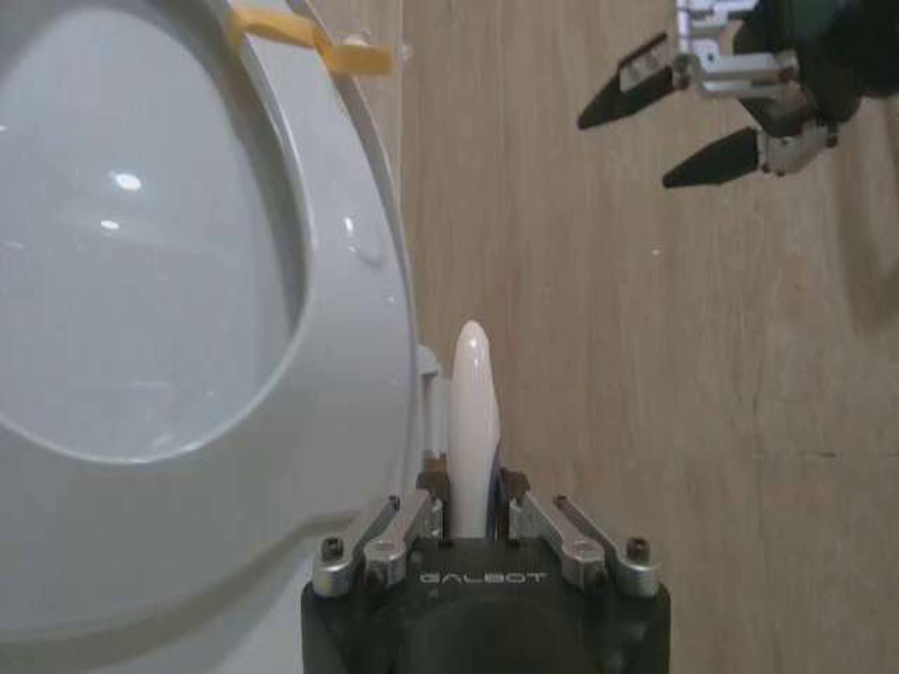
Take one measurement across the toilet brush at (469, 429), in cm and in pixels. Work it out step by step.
Actual size: about 2.0 cm
Opposite edges: (449, 429), (499, 430)
Size in the image = sqrt((499 - 449)^2 + (430 - 429)^2) = 50 px
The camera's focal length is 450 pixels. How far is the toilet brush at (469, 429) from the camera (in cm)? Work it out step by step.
Depth = focal length * actual size / size in the image = 450 * 2.0 / 50 = 18.0 cm
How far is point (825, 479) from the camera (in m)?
0.418
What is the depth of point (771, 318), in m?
0.456
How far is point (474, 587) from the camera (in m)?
0.114
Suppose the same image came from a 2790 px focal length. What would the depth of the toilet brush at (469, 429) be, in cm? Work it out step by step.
Depth = focal length * actual size / size in the image = 2790 * 2.0 / 50 = 111.6 cm
